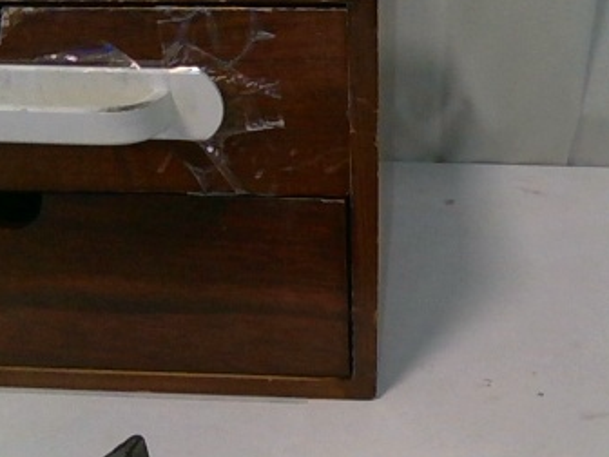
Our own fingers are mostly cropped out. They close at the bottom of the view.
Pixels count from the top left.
[request] Say whether the chest seen at (193, 285) is less than 6.2in from the pincer tips. (Y/N)
[reply] N
[request] Across and up/down, how far is the drawer seen at (285, 57) from where the TCP is pointing?
[reply] Left by 1.8in, up by 0.3in
[request] I want to know how far the drawer seen at (285, 57) is from the camera.
[reply] 11.5in
